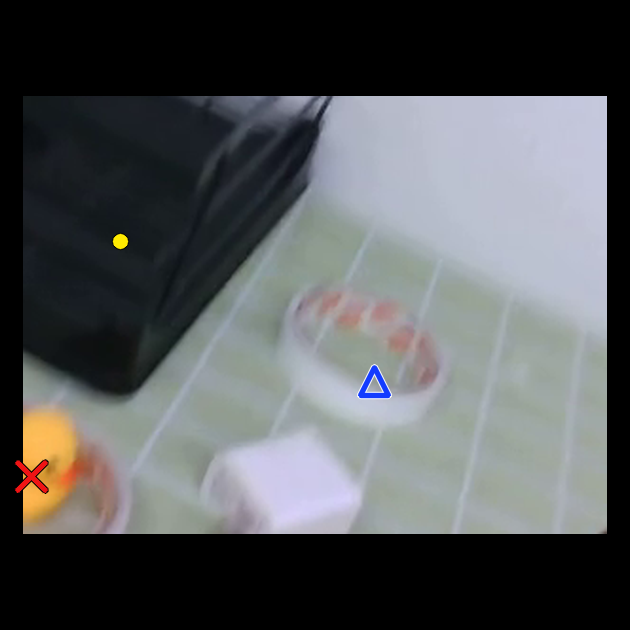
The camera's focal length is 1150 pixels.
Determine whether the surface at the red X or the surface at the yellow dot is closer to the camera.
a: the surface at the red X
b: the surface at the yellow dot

a: the surface at the red X

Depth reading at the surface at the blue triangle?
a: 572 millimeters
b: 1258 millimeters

a: 572 millimeters

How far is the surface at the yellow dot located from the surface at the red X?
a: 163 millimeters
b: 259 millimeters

a: 163 millimeters

